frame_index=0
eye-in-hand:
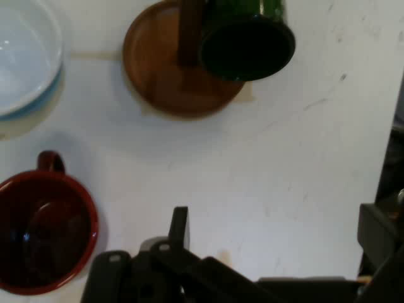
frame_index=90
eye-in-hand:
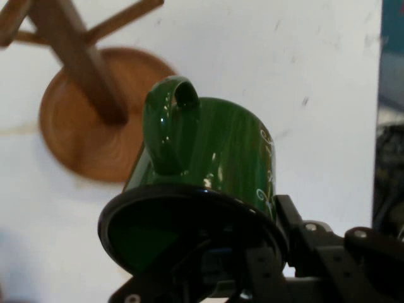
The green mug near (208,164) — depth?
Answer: 0.145 metres.
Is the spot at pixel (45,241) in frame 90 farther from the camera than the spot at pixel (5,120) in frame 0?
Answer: No.
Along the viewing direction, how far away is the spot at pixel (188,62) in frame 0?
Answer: 0.440 metres.
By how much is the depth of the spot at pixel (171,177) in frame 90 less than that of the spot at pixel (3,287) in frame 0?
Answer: 0.164 metres.
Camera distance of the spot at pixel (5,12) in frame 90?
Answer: 0.168 metres.
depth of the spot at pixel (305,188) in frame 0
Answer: 0.423 metres.
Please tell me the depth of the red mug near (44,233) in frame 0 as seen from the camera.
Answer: 0.388 metres.
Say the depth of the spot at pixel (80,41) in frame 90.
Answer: 0.244 metres.
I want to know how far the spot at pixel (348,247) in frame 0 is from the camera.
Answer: 0.408 metres.
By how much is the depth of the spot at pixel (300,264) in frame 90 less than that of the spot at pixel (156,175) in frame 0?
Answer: 0.282 metres.
